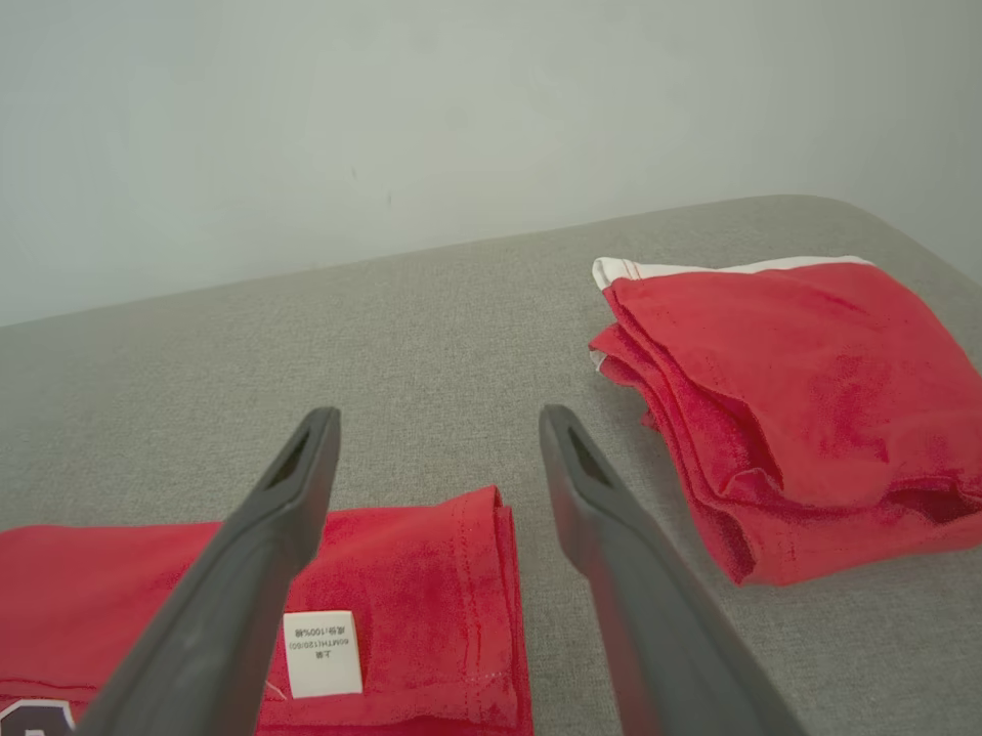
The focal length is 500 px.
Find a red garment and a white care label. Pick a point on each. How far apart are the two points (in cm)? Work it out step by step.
Red garment: pixel (8, 612), depth ~ 22.1 cm
White care label: pixel (317, 633), depth ~ 17.6 cm
Offset across the image ~ 15.8 cm
Depth offset = 22.1 - 17.6 = 4.5 cm
Straight-line distance = sqrt(offset across the image**2 + depth offset**2) = sqrt(15.8**2 + 4.5**2) = 16.4 cm
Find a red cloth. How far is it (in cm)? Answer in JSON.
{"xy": [854, 457], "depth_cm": 17.8}
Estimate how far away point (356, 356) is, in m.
0.327
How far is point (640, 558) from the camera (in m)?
0.069
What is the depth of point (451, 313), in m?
0.350
